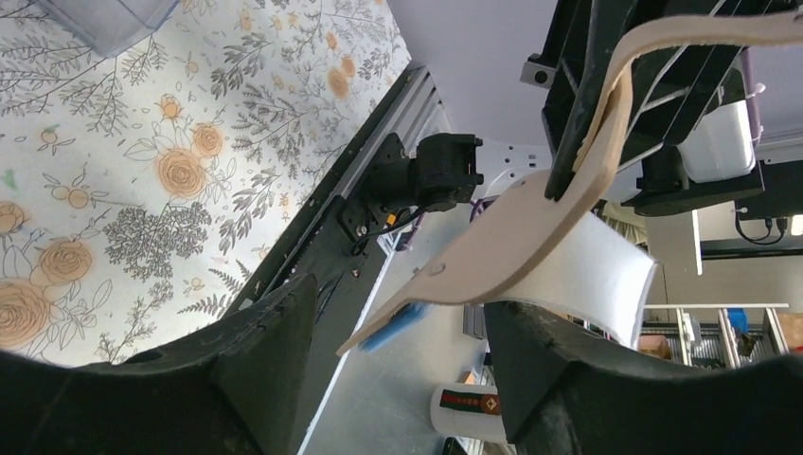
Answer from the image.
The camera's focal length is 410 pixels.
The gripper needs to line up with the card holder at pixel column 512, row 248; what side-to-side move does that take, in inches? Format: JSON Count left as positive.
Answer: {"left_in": -1.4}
